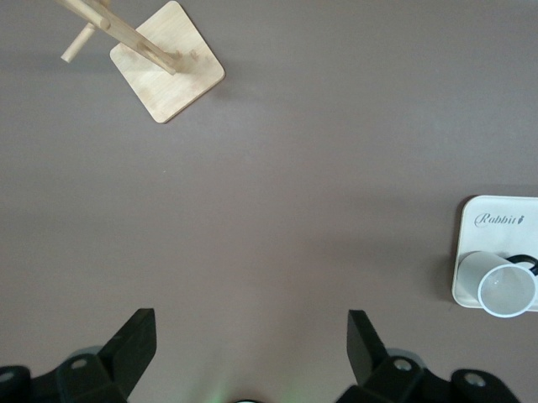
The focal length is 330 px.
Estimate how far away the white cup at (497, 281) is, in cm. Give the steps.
True span: about 9.2 cm
Endpoints: (485, 310), (507, 260)
Span in the image = sqrt((507 - 485)^2 + (310 - 260)^2) = 55 px
Distance = focal length * true span / span in the image = 330 * 9.2 / 55 = 55.2 cm
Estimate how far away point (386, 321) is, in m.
0.656
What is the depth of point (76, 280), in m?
0.688
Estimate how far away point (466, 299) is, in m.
0.625
